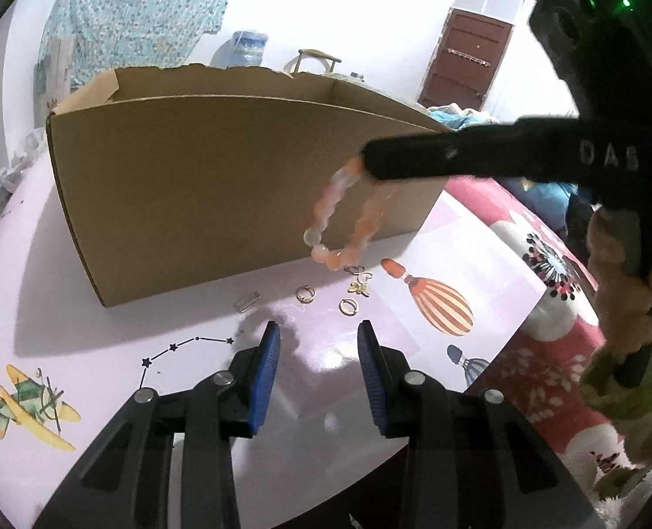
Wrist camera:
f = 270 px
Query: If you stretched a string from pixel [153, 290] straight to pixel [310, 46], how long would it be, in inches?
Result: approx 92.4 in
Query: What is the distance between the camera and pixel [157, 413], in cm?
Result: 6.0 cm from the camera.
